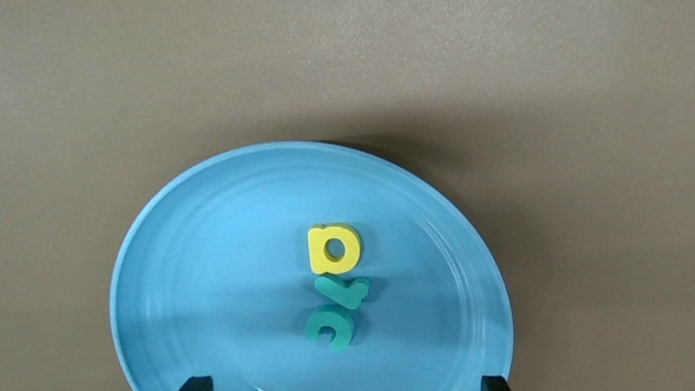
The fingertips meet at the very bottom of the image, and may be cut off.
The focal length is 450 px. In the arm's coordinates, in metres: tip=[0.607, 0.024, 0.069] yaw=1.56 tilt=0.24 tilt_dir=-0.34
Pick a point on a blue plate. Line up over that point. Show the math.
Blue plate: at (214, 297)
Going straight down, the gripper lands at: (366, 299)
Error right in the picture ≈ -0.081 m
Error up in the picture ≈ -0.003 m
Picture right, in the arm's axes = (cos(yaw), sin(yaw)) = (cos(1.56), sin(1.56)) = (0.011, 1.000)
Picture up, in the arm's axes = (-sin(yaw), cos(yaw)) = (-1.000, 0.011)
Move = error right · picture right + error up · picture up = -0.081 · (0.011, 1.000) + (-0.003) · (-1.000, 0.011) = (0.002, -0.081) m
Goal = tip + move = (0.607, 0.024) + (0.002, -0.081) = (0.609, -0.057) m
Distance to move = √(0.002² + (-0.081)²) = 0.081 m
Lined up to begin with (within 0.02 m)? 0.081 ≥ 0.02, so no
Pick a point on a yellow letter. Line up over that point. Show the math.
Yellow letter: at (322, 262)
Going straight down, the gripper lands at: (366, 299)
Error right in the picture ≈ -0.021 m
Error up in the picture ≈ 0.020 m
Picture right, in the arm's axes = (cos(yaw), sin(yaw)) = (cos(1.56), sin(1.56)) = (0.011, 1.000)
Picture up, in the arm's axes = (-sin(yaw), cos(yaw)) = (-1.000, 0.011)
Move = error right · picture right + error up · picture up = -0.021 · (0.011, 1.000) + 0.020 · (-1.000, 0.011) = (-0.020, -0.021) m
Goal = tip + move = (0.607, 0.024) + (-0.020, -0.021) = (0.587, 0.003) m
Distance to move = √((-0.020)² + (-0.021)²) = 0.029 m
Lined up to begin with (within 0.02 m)? 0.029 ≥ 0.02, so no
